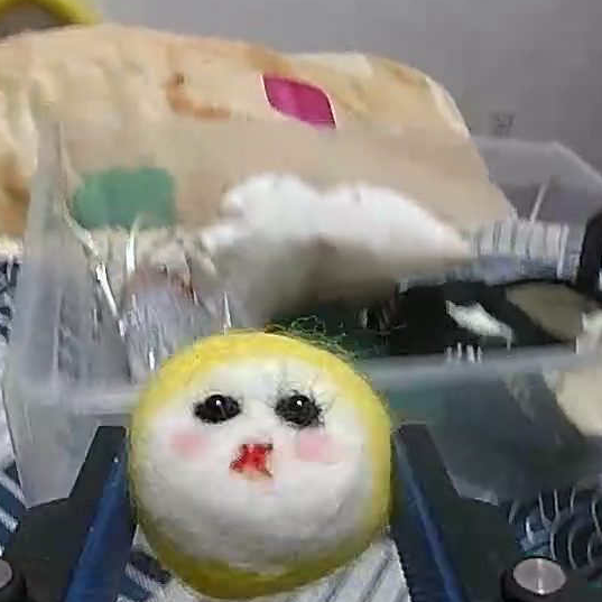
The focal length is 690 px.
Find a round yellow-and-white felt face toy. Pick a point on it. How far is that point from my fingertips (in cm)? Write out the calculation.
Where the fingertips would meet: at (264, 452), depth ≈ 13.1 cm
Round yellow-and-white felt face toy: at (255, 435), depth ≈ 10.1 cm
Ahead = object depth − fingertip depth = 10.1 − 13.1 = -3.0 cm
Right of the fingertips ≈ -0.1 cm
Down from the fingertips ≈ -1.0 cm
Distance = √(ahead² + right² + down²) = √((-3.0)² + (-0.1)² + (-1.0)²) = 3.2 cm
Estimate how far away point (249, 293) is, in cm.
24.1
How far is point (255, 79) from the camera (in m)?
0.773
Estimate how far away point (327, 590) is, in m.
0.193
